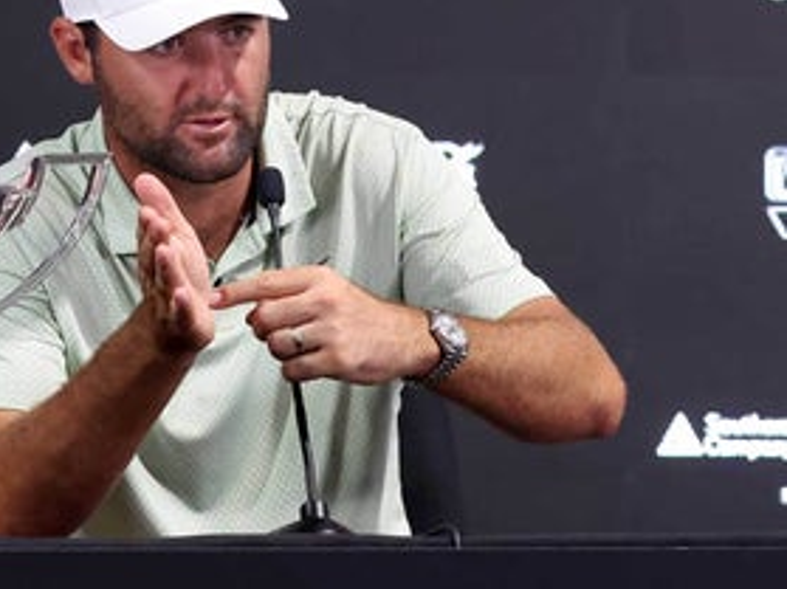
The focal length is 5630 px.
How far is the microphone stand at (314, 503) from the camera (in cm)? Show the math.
Edges: (280, 170), (305, 534)
Real size ≈ 27.6 cm
Size in pixels = sqrt((305 - 280)^2 + (534 - 170)^2) = 365 px
Depth = focal length * real size / size in pixels = 5630 * 27.6 / 365 = 425.7 cm
